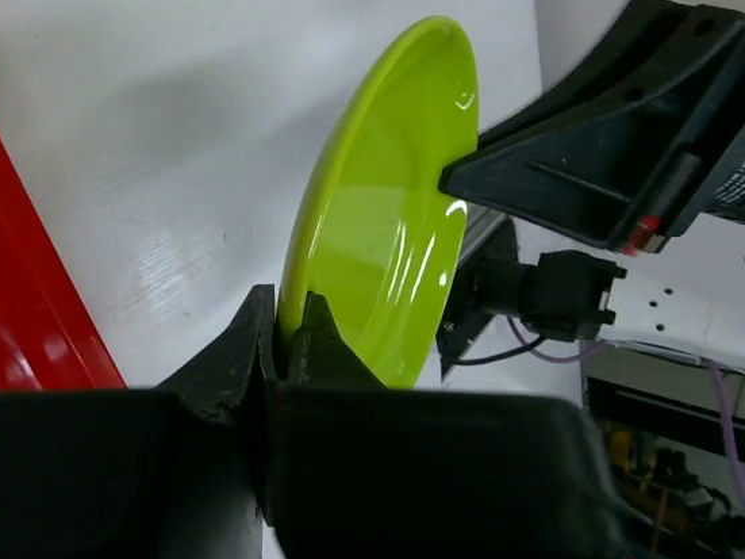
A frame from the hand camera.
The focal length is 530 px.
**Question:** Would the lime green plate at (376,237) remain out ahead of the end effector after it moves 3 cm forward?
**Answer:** Yes.

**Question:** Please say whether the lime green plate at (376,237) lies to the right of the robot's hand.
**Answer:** Yes.

